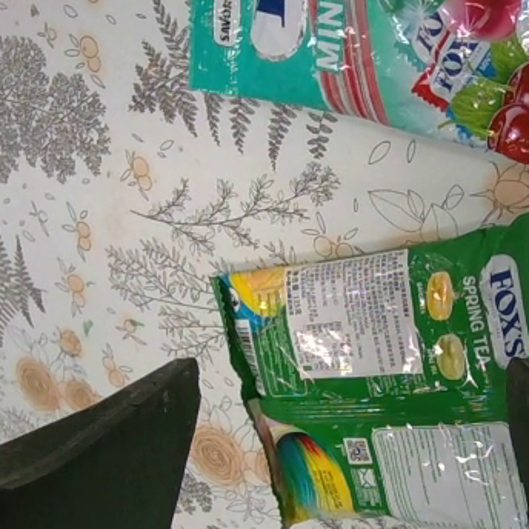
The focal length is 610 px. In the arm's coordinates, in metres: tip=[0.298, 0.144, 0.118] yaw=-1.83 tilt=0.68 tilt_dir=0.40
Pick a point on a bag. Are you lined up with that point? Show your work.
Bag: pixel (494, 34)
Where the gripper would land, going straight down: (457, 273)
Offset right in the picture ≈ 0.010 m
Offset up in the picture ≈ 0.081 m
Picture right, in the arm's axes = (cos(yaw), sin(yaw)) = (cos(-1.83), sin(-1.83)) = (-0.256, -0.967)
Picture up, in the arm's axes = (-sin(yaw), cos(yaw)) = (0.967, -0.256)
Move = offset right · picture right + offset up · picture up = 0.010 · (-0.256, -0.967) + 0.081 · (0.967, -0.256) = (0.076, -0.030) m
New position = tip + move = (0.298, 0.144) + (0.076, -0.030) = (0.374, 0.114) m
Length of the move = √(0.076² + (-0.030)²) = 0.082 m
Lined up (within 0.02 m)? 0.082 ≥ 0.02, so no
